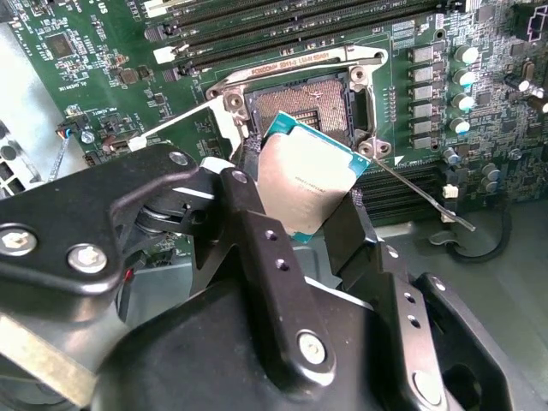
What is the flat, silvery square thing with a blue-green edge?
A computer processor (CPU).
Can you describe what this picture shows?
A black mechanical gripper holds a computer processor near an open socket on a green motherboard.
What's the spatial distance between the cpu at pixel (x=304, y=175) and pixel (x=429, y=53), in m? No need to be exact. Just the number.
0.10
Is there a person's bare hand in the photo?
No, there isn't.
